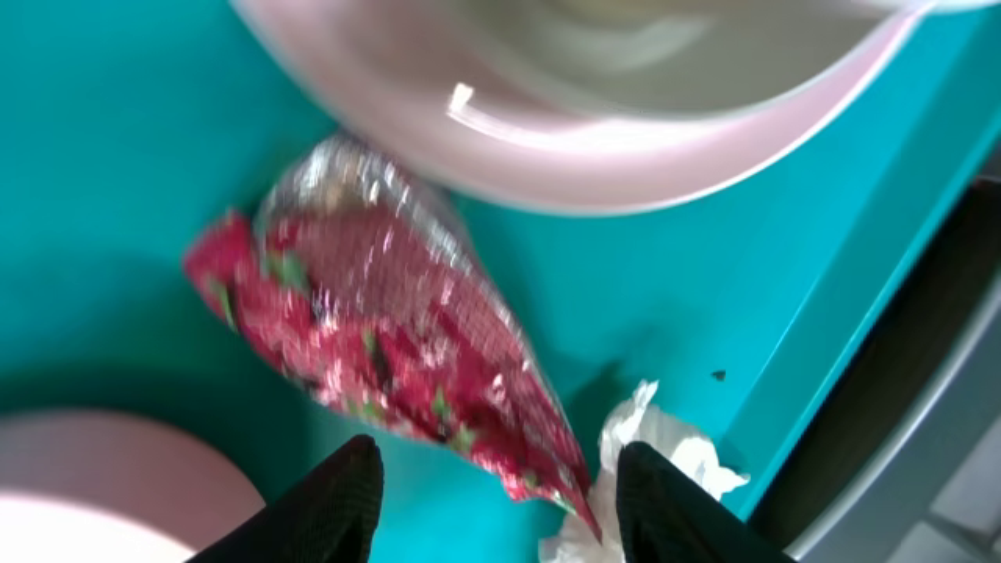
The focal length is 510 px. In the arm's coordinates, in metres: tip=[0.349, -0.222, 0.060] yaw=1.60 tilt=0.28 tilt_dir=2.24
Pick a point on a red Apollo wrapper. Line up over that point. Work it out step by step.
Red Apollo wrapper: at (346, 282)
Spot straight below the gripper: (466, 374)
Gap right in the image ≈ -0.027 m
Gap up in the image ≈ 0.026 m
Image right, in the arm's axes = (cos(yaw), sin(yaw)) = (cos(1.60), sin(1.60)) = (-0.029, 1.000)
Image up, in the arm's axes = (-sin(yaw), cos(yaw)) = (-1.000, -0.029)
Move = gap right × image right + gap up × image up = -0.027 × (-0.029, 1.000) + 0.026 × (-1.000, -0.029) = (-0.025, -0.028) m
Target = tip + move = (0.349, -0.222) + (-0.025, -0.028) = (0.324, -0.250) m
Length of the move = √((-0.025)² + (-0.028)²) = 0.038 m
Lined up before the move (within 0.02 m)? 0.038 ≥ 0.02, so no
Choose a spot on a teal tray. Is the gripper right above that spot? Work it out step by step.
Teal tray: at (735, 283)
Spot straight below the gripper: (466, 374)
Gap right in the image ≈ 0.094 m
Gap up in the image ≈ 0.011 m
Image right, in the arm's axes = (cos(yaw), sin(yaw)) = (cos(1.60), sin(1.60)) = (-0.029, 1.000)
Image up, in the arm's axes = (-sin(yaw), cos(yaw)) = (-1.000, -0.029)
Move = gap right × image right + gap up × image up = 0.094 × (-0.029, 1.000) + 0.011 × (-1.000, -0.029) = (-0.014, 0.094) m
Target = tip + move = (0.349, -0.222) + (-0.014, 0.094) = (0.335, -0.128) m
Length of the move = √((-0.014)² + 0.094²) = 0.095 m
Lined up (within 0.02 m)? 0.095 ≥ 0.02, so no
